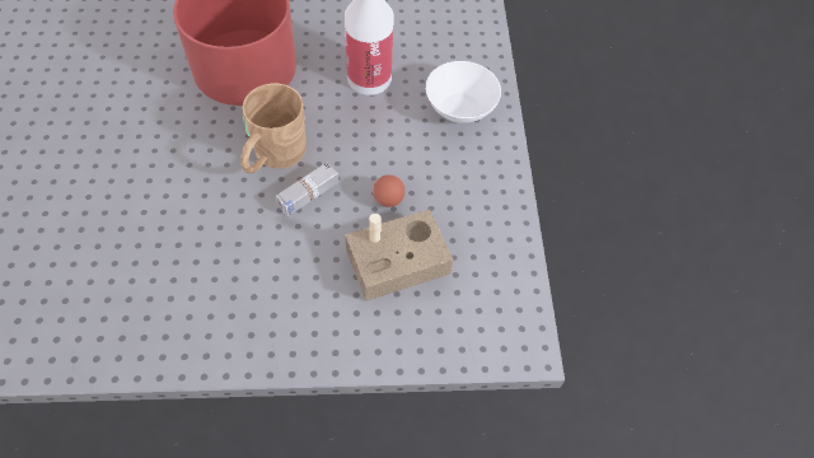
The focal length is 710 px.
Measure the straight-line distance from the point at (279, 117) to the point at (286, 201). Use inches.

5.5

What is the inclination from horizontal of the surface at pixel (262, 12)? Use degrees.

89

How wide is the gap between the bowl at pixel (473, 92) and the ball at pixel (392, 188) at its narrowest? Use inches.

4.7

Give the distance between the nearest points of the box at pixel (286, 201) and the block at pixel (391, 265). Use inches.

3.4

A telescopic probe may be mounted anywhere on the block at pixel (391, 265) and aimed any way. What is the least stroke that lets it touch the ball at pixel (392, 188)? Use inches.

1.3

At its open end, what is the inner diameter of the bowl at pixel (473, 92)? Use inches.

4.1

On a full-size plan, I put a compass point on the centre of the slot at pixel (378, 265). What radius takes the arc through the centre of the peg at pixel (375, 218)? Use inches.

1.6

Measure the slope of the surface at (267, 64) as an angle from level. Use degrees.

89

